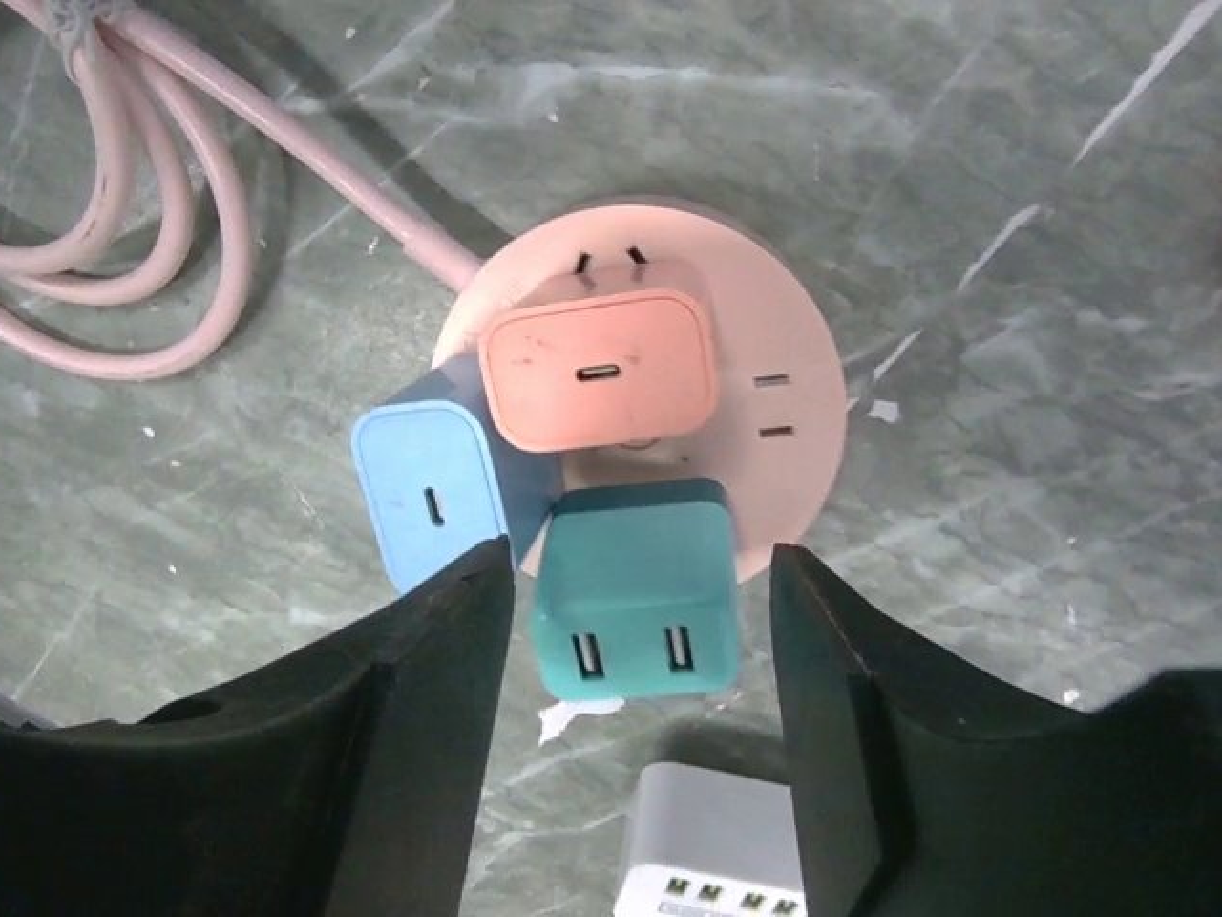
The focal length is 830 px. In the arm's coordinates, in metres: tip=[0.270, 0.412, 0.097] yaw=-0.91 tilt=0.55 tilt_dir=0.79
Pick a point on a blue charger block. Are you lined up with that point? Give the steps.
Blue charger block: pixel (634, 610)
Spot straight below the gripper: (661, 493)
Gap right in the image ≈ -0.002 m
Gap up in the image ≈ -0.015 m
Image right, in the arm's axes = (cos(yaw), sin(yaw)) = (cos(-0.91), sin(-0.91)) = (0.614, -0.790)
Image up, in the arm's axes = (-sin(yaw), cos(yaw)) = (0.790, 0.614)
Move = gap right × image right + gap up × image up = -0.002 × (0.614, -0.790) + (-0.015) × (0.790, 0.614) = (-0.013, -0.008) m
Goal = tip + move = (0.270, 0.412) + (-0.013, -0.008) = (0.257, 0.404) m
Distance to move = √((-0.013)² + (-0.008)²) = 0.015 m
Lined up (within 0.02 m)? 0.015 < 0.02, so yes
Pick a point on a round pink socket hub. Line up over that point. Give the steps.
Round pink socket hub: pixel (770, 440)
Spot straight below the gripper: (661, 493)
Gap right in the image ≈ 0.024 m
Gap up in the image ≈ 0.004 m
Image right, in the arm's axes = (cos(yaw), sin(yaw)) = (cos(-0.91), sin(-0.91)) = (0.614, -0.790)
Image up, in the arm's axes = (-sin(yaw), cos(yaw)) = (0.790, 0.614)
Move = gap right × image right + gap up × image up = 0.024 × (0.614, -0.790) + 0.004 × (0.790, 0.614) = (0.018, -0.017) m
Goal = tip + move = (0.270, 0.412) + (0.018, -0.017) = (0.288, 0.395) m
Distance to move = √(0.018² + (-0.017)²) = 0.025 m
Lined up to begin with (within 0.02 m)? 0.025 ≥ 0.02, so no
